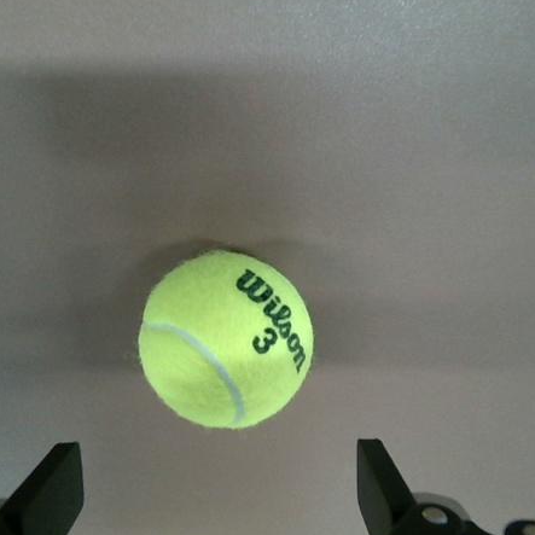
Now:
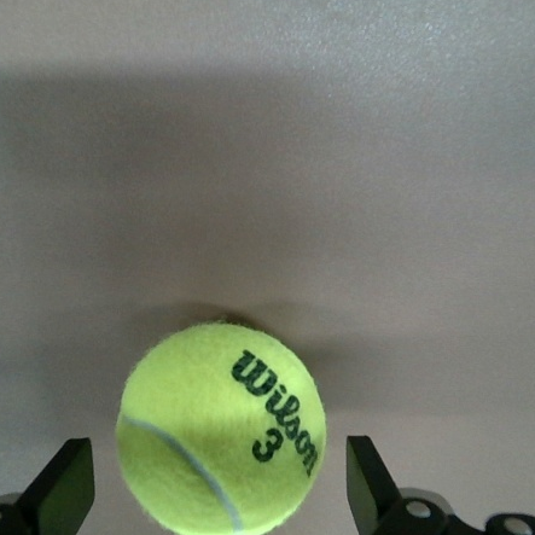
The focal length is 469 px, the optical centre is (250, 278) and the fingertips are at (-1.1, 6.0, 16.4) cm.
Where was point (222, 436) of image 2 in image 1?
[228, 332]
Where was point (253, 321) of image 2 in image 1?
[254, 254]
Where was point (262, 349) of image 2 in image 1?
[261, 270]
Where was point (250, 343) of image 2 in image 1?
[251, 265]
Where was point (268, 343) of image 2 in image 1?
[266, 267]
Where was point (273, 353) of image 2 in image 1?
[270, 273]
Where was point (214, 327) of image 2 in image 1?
[221, 253]
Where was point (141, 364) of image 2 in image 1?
[160, 283]
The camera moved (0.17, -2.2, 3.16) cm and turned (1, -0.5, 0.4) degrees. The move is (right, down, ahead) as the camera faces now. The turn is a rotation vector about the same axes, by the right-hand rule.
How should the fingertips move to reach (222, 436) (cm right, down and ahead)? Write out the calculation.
Match in image 1: (228, 332)
Lens distortion: small
With the camera's turn undone = (228, 332) rotated by (-1, 0.5, -0.4) degrees = (232, 340)
Disparity in y = 340 − 436 = -96 px
Pixels from centre = 340 − 278 = 62 px
Depth = (focal length × move down − pixels from centre × move ahead) / disparity = (469 × (-2.2) − 62 × 3.16) / (-96) = (-1031.8 − 195.92) / (-96) = -1227.72 / (-96) = 12.8 cm
Right of the camera = (x − centre x) × depth / focal length = (222 − 250) × 12.8 / 469 = -0.8 cm
Down from the camera = (y − centre y) × depth / focal length = (436 − 278) × 12.8 / 469 = 4.3 cm
From the fingertips = (right, down, depth) − fingertips = (-0.8, 4.3, 12.8) − (-1.1, 6.0, 16.4) = (0.3, -1.7, -3.6) cm
Between the fingers? no
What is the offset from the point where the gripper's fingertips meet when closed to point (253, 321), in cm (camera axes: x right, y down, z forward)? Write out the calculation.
Match in image 1: (254, 254)
Lens distortion: small
With the camera's turn undone = (254, 254) rotated by (-1, 0.5, -0.4) degrees = (258, 262)
Disparity in y = 262 − 321 = -59 px
Pixels from centre = 262 − 278 = -16 px
Depth = (focal length × move down − pixels from centre × move ahead) / disparity = (469 × (-2.2) − (-16) × 3.16) / (-59) = (-1031.8 − (-50.56)) / (-59) = -981.24 / (-59) = 16.6 cm
Right of the camera = (x − centre x) × depth / focal length = (253 − 250) × 16.6 / 469 = 0.1 cm
Down from the camera = (y − centre y) × depth / focal length = (321 − 278) × 16.6 / 469 = 1.5 cm
From the fingertips = (right, down, depth) − fingertips = (0.1, 1.5, 16.6) − (-1.1, 6.0, 16.4) = (1.2, -4.5, 0.2) cm
Between the fingers? no
